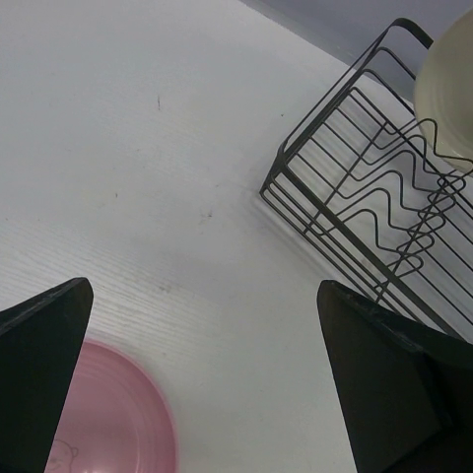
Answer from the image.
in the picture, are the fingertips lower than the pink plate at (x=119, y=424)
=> No.
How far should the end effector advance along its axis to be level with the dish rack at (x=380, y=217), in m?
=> 0.230 m.
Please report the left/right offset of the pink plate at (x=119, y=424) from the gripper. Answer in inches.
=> Left 3.1 in.
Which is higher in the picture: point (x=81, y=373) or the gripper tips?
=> The gripper tips.
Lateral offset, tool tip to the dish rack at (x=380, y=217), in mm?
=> Right 195 mm.
